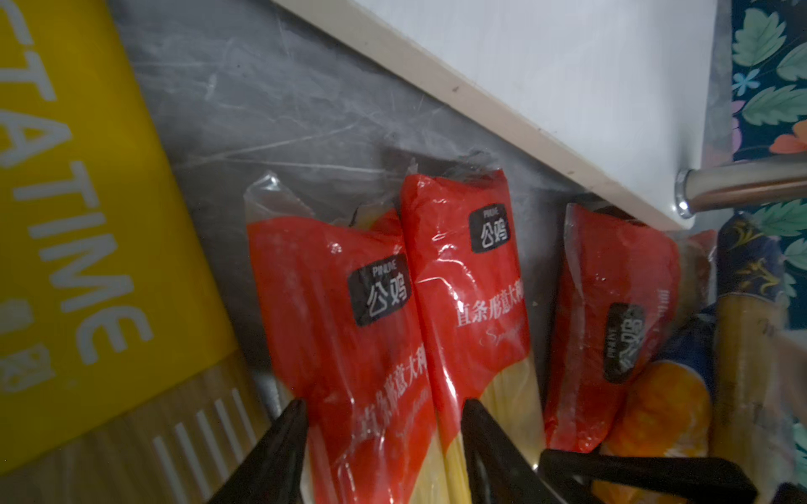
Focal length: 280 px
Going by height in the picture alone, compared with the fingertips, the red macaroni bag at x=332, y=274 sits higher.
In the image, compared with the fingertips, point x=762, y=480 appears lower.
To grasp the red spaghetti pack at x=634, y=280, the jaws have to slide right.
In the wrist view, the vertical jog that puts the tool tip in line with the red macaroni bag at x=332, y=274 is 0.04 metres up.
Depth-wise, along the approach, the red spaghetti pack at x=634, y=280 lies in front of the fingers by 0.10 metres.
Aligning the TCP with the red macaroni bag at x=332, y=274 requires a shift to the left.
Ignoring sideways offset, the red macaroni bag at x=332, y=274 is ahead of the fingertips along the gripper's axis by 0.02 metres.
